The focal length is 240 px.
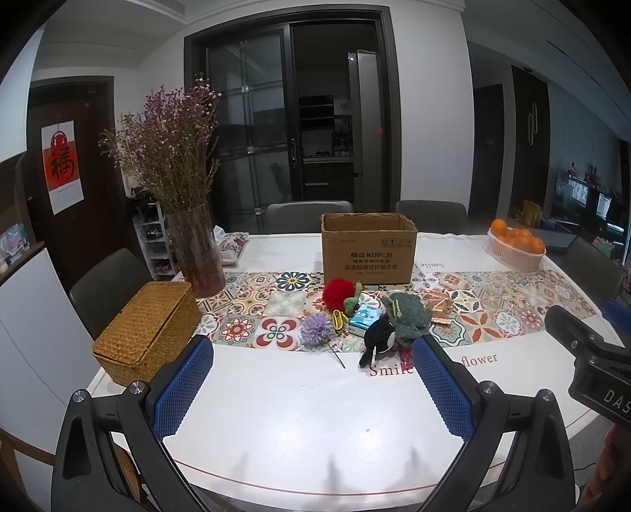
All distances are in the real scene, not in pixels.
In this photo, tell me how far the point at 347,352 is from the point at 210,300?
15.04 inches

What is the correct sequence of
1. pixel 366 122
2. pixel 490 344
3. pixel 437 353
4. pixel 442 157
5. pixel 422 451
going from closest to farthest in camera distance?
pixel 437 353
pixel 422 451
pixel 490 344
pixel 442 157
pixel 366 122

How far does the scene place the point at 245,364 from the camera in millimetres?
419

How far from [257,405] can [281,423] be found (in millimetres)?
54

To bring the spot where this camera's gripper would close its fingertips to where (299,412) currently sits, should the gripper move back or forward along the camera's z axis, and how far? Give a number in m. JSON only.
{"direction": "forward", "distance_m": 0.200}

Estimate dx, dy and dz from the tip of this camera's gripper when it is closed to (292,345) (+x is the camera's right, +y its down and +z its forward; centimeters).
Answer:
(-3.9, 11.8, 33.1)

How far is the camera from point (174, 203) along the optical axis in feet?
1.578

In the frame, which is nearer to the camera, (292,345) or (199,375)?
(199,375)

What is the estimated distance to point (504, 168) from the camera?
2118mm

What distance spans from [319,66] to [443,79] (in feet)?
8.036

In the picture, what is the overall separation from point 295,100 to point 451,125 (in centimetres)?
112.0

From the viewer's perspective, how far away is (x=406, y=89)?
1.205 meters

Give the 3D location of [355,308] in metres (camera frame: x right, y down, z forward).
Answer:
(0.092, 0.089, 0.517)

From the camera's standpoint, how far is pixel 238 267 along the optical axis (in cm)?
74.9

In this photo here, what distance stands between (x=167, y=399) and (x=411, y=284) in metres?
0.627

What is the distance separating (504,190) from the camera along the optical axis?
2.214m

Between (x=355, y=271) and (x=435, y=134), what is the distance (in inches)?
55.48

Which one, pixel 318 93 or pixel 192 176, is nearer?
pixel 192 176

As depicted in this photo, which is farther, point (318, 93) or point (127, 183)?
point (318, 93)

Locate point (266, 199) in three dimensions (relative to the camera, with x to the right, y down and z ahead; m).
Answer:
(-0.364, -0.541, 1.855)

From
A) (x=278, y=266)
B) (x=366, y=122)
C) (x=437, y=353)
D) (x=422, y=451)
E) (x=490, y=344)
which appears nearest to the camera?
(x=437, y=353)

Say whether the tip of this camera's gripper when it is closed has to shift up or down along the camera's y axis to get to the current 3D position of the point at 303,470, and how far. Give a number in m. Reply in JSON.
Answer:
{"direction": "down", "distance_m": 0.242}

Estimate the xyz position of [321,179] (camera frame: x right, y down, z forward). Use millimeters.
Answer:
(129, -1314, 3450)

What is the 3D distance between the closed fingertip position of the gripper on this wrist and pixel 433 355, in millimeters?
66

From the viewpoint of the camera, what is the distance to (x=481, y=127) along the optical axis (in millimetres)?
2310

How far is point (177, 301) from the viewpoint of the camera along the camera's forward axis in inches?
17.62

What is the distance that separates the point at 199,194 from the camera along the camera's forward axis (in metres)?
0.514
